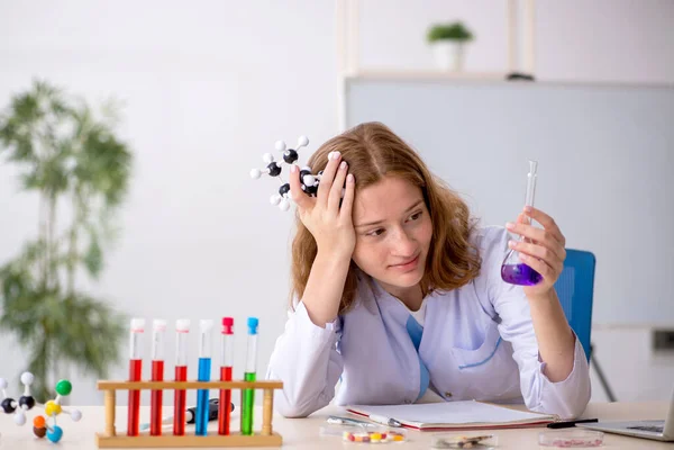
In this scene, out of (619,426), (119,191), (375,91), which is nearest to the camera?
(619,426)

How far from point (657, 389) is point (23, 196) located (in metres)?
3.18

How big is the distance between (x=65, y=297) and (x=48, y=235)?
32 cm

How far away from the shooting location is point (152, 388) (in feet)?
3.82

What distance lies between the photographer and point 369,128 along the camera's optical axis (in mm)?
1728

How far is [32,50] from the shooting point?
4.10m

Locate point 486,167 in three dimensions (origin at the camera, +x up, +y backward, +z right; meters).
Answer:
(0.23, -3.32, 0.60)

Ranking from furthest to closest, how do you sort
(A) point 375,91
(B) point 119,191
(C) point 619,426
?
1. (B) point 119,191
2. (A) point 375,91
3. (C) point 619,426

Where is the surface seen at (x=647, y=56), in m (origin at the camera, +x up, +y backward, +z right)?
(0.91, -4.47, 1.67)

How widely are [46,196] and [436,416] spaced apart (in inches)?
117

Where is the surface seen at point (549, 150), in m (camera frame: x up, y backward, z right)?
(0.30, -3.36, 0.86)

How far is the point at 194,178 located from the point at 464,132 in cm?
151

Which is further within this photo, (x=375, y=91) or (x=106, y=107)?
(x=106, y=107)

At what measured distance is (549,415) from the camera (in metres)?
1.41

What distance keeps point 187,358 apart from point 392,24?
3370 mm

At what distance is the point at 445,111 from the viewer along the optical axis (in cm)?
331

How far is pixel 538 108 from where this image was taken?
11.0ft

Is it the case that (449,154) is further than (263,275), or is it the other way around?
(263,275)

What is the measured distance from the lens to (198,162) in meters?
4.19

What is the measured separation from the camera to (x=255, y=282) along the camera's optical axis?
4.22m

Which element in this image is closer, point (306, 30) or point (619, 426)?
point (619, 426)

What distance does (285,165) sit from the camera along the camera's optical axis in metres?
1.80

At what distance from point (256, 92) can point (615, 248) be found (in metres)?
1.92
